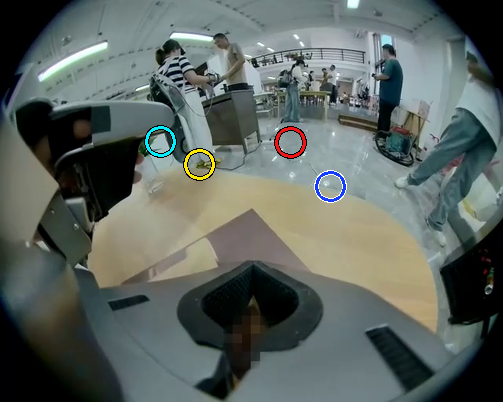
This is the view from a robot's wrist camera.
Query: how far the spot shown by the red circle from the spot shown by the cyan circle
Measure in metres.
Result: 2.79m
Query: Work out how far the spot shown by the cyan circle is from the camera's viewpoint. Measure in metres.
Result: 2.15m
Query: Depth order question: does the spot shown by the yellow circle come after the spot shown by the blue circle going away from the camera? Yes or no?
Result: yes
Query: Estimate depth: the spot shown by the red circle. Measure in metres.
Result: 1.55m
